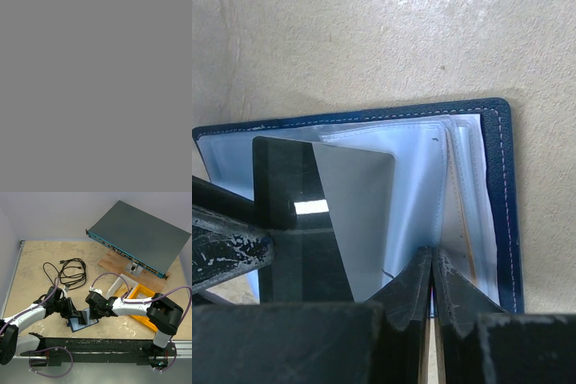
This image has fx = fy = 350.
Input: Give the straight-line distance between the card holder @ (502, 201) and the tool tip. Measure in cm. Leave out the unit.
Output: 4.0
